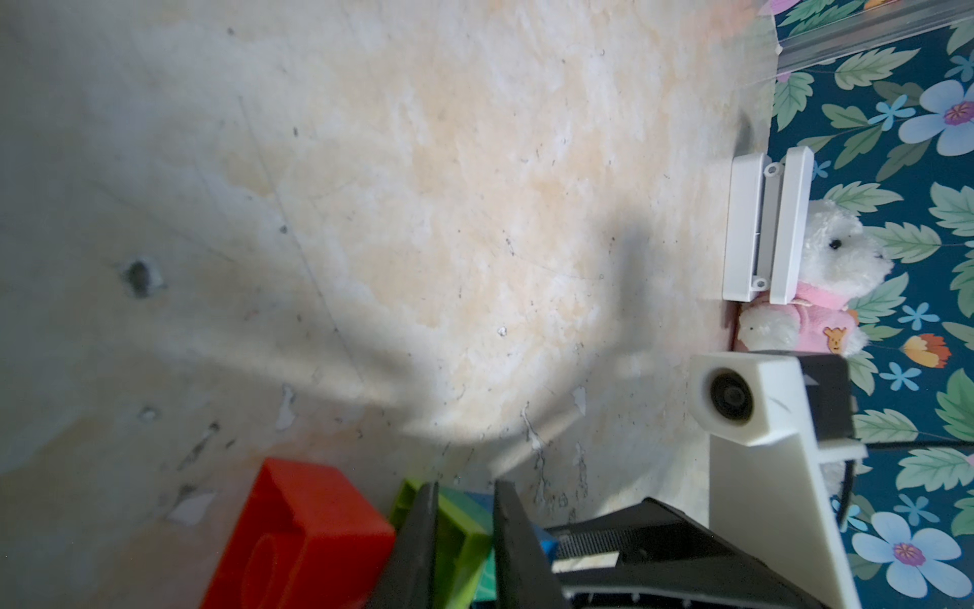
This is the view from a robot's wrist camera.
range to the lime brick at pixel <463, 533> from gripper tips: 1.3 centimetres
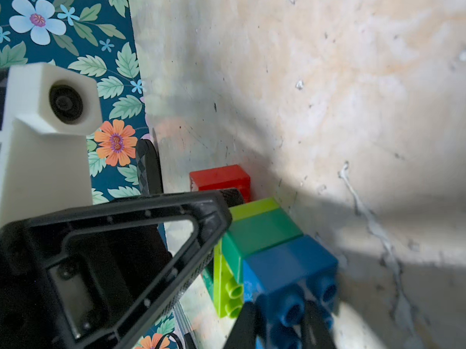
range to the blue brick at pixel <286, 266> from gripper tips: 1.8 centimetres
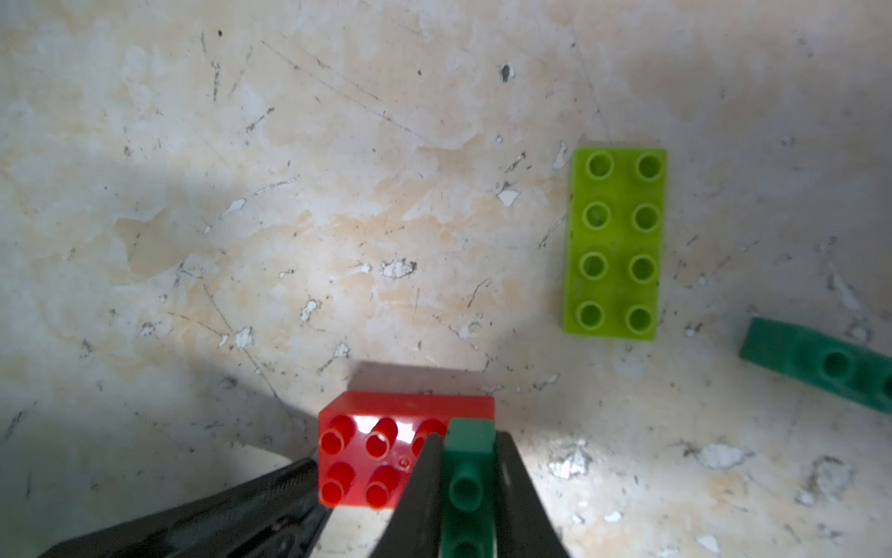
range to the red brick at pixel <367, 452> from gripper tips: 3.5 centimetres
